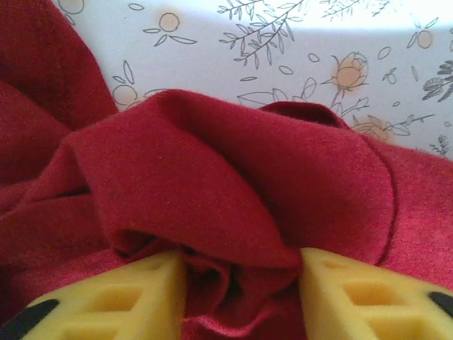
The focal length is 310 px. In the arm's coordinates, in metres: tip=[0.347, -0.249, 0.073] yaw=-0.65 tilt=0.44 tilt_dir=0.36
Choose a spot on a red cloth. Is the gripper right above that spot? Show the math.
Red cloth: pixel (68, 187)
Spot straight below the gripper: (242, 262)
Gap right in the image ~ -0.051 m
Gap up in the image ~ 0.023 m
Image right, in the arm's axes = (cos(yaw), sin(yaw)) = (cos(-0.65), sin(-0.65)) = (0.796, -0.605)
Image up, in the arm's axes = (-sin(yaw), cos(yaw)) = (0.605, 0.796)
Move = gap right * image right + gap up * image up = -0.051 * (0.796, -0.605) + 0.023 * (0.605, 0.796) = (-0.027, 0.049) m
New position = tip + move = (0.347, -0.249) + (-0.027, 0.049) = (0.320, -0.200) m
Distance to move = sqrt((-0.027)**2 + 0.049**2) = 0.056 m
Lined up (within 0.02 m)? 0.056 >= 0.02, so no
